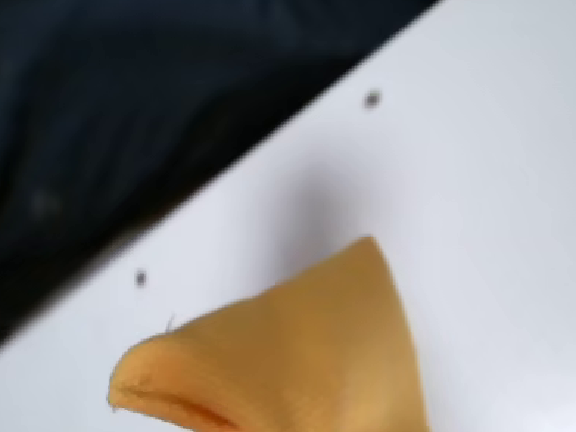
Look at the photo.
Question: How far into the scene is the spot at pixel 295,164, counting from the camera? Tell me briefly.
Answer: Around 276 mm.

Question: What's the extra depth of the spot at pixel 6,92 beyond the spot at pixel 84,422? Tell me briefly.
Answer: Looks like 54 mm.

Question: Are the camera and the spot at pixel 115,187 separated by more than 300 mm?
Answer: yes

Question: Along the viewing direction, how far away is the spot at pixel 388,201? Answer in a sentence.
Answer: I'd estimate 257 mm.

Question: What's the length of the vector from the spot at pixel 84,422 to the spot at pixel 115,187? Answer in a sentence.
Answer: It's about 165 mm.

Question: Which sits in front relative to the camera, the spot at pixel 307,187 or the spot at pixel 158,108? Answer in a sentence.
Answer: That's the spot at pixel 307,187.

